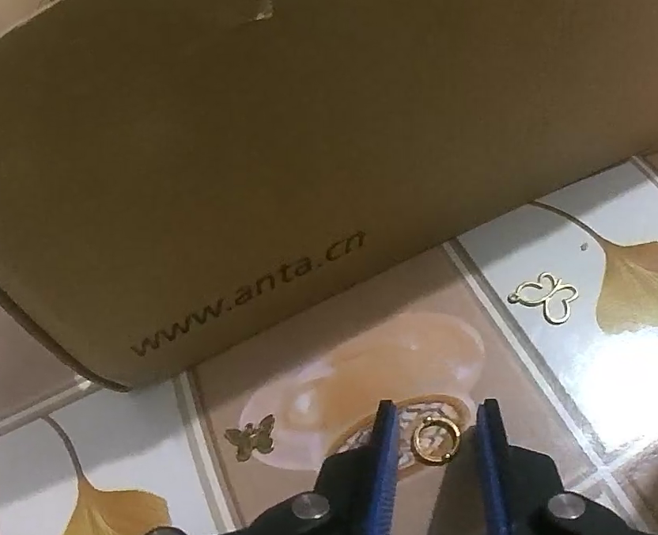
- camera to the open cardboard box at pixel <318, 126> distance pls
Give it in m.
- 0.105m
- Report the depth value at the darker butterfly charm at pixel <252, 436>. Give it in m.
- 0.133m
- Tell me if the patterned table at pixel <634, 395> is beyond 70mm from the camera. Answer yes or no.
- yes
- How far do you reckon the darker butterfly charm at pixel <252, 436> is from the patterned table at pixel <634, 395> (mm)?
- 112mm
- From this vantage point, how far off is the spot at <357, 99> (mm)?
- 104mm
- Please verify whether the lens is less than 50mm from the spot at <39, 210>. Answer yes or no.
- no
